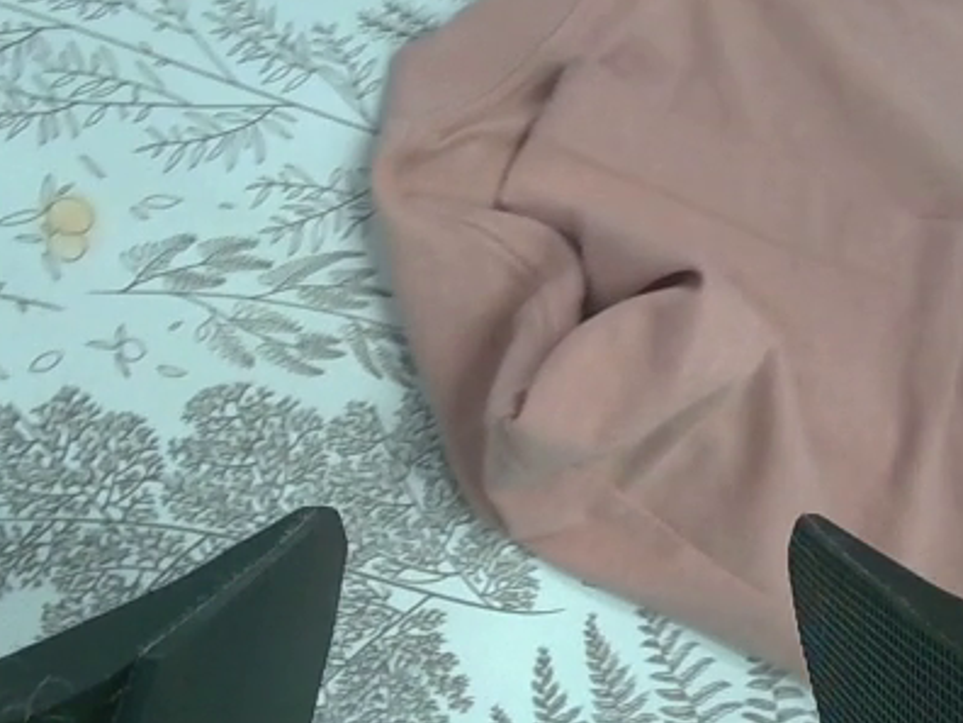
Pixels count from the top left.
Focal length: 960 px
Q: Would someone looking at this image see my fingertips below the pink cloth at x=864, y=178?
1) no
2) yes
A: 2
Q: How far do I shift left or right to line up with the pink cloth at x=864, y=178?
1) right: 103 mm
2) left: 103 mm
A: 1
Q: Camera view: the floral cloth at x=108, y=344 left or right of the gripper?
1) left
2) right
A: 1
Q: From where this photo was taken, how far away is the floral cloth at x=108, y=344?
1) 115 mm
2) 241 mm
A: 2
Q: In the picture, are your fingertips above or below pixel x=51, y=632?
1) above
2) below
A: 1
